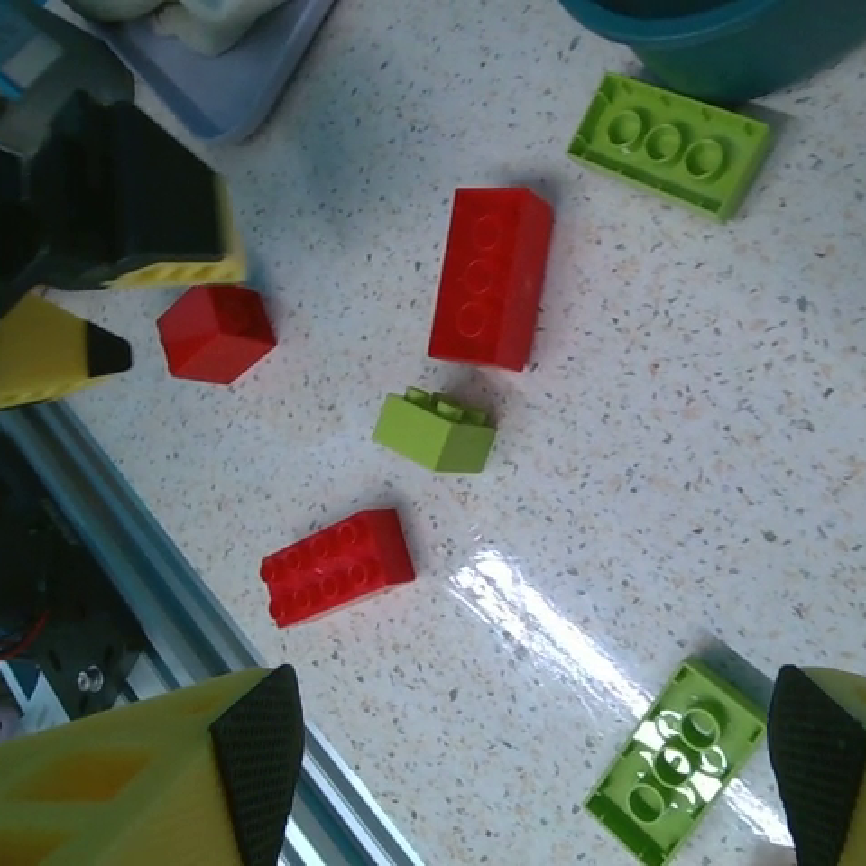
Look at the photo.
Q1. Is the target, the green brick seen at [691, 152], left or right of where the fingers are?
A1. Right.

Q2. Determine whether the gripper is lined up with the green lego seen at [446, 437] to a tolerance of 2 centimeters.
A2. No.

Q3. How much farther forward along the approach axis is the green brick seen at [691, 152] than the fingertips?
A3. 18.1 centimeters.

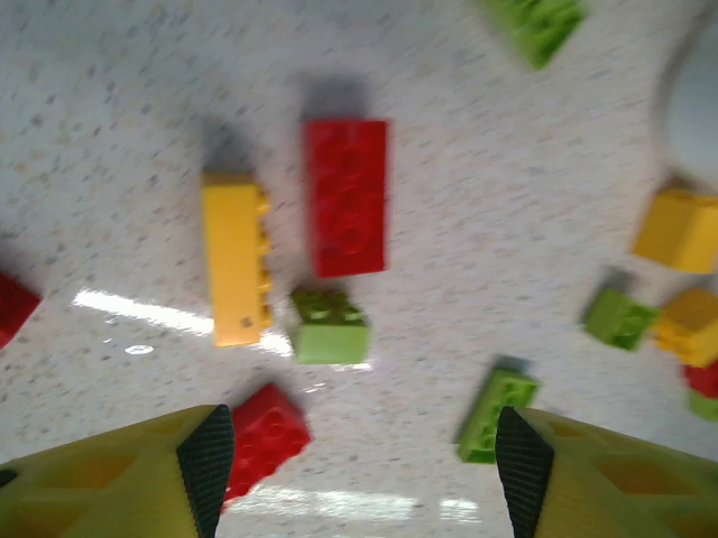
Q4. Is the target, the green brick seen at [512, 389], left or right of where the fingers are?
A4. Right.

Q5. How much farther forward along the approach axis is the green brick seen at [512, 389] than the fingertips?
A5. 13.7 centimeters.

